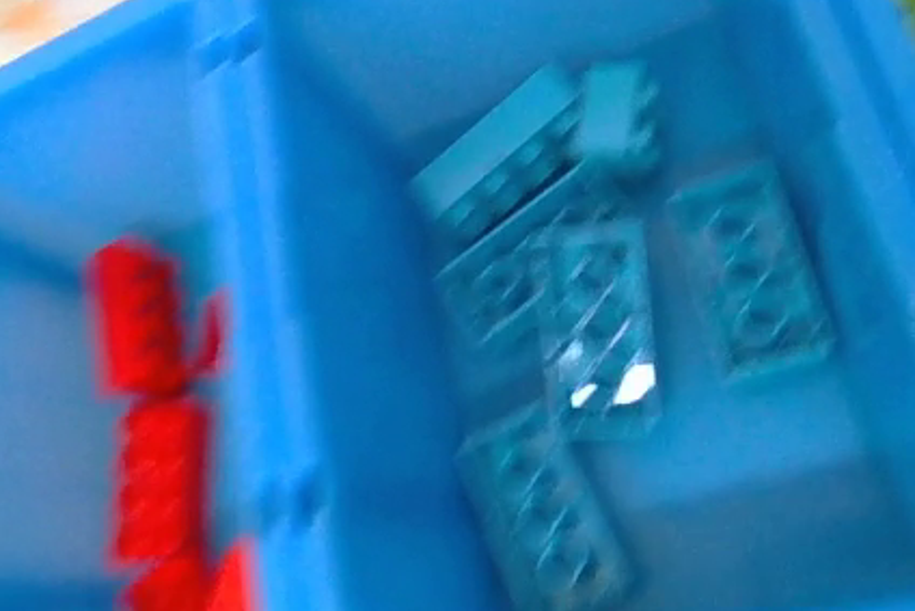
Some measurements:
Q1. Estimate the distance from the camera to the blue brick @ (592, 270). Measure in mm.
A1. 268mm.

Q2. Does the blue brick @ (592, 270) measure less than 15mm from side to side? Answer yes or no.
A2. No.

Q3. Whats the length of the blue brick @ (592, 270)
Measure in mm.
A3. 67mm.

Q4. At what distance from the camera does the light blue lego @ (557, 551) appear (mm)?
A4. 267mm.

